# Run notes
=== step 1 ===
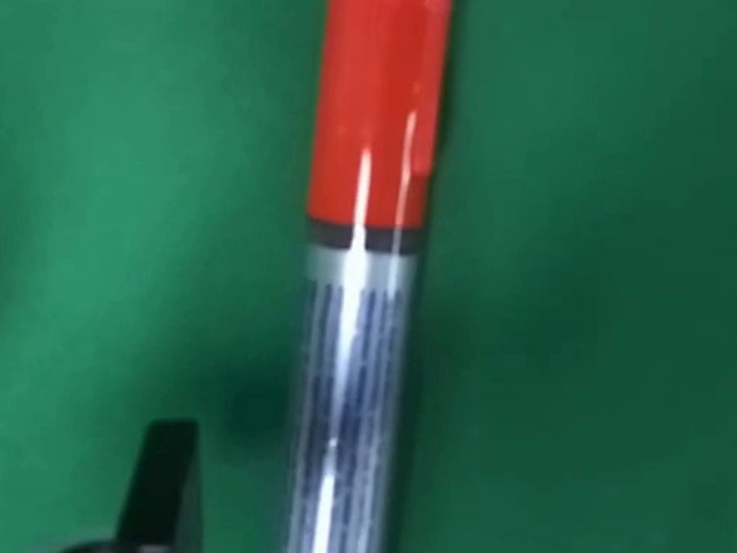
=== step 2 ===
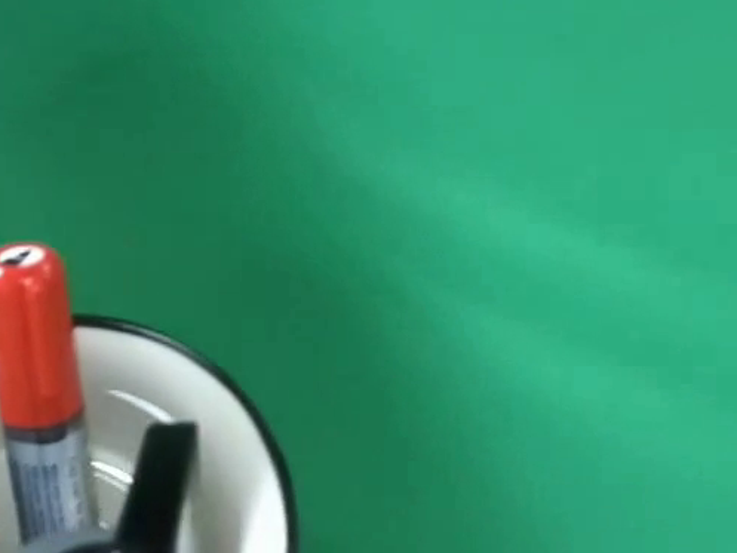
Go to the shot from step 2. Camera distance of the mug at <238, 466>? 23.5 centimetres
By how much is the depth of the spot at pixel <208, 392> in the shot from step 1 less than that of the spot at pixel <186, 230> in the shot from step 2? 16.4 centimetres
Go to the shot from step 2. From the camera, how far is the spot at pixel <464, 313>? 36.1 centimetres
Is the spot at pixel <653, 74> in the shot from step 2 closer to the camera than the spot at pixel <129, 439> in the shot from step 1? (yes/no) no
